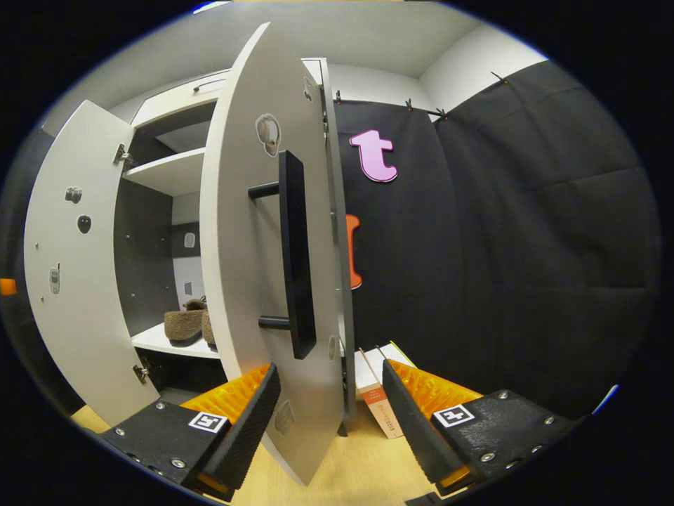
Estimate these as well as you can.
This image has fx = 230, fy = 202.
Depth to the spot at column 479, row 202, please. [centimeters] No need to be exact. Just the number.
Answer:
74
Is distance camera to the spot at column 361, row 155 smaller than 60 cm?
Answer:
Nope
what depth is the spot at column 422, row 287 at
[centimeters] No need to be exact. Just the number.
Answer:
76
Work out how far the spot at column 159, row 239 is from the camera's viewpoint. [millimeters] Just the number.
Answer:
503
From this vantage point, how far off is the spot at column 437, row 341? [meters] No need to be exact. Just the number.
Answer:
0.75
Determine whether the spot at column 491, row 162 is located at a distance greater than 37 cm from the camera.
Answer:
Yep
